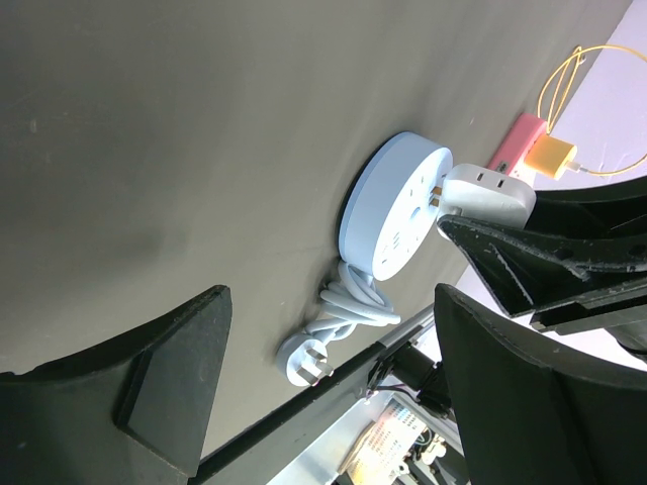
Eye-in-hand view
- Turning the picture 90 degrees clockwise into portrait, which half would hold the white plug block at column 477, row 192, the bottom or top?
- bottom
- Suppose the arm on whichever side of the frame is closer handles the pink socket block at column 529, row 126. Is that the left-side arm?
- no
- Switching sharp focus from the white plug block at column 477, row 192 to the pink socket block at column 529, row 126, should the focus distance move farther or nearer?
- farther
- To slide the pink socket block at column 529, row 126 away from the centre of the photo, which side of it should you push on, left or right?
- left
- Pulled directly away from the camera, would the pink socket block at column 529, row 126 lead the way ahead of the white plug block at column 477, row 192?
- yes
